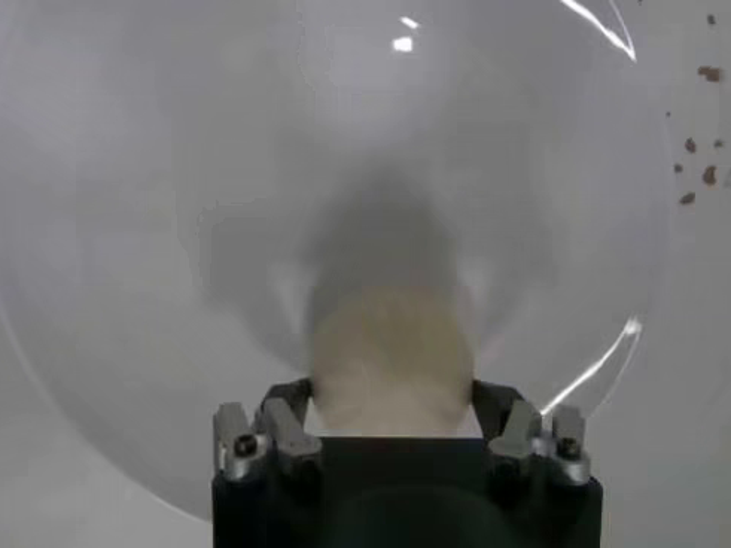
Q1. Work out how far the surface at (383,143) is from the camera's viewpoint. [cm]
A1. 24.8 cm

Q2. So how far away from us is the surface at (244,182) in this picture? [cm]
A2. 24.0 cm

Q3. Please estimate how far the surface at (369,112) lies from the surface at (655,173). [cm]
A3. 15.4 cm

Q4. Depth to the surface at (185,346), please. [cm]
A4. 23.7 cm

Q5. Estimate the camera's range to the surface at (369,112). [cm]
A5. 24.6 cm

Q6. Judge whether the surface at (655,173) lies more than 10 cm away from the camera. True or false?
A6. True

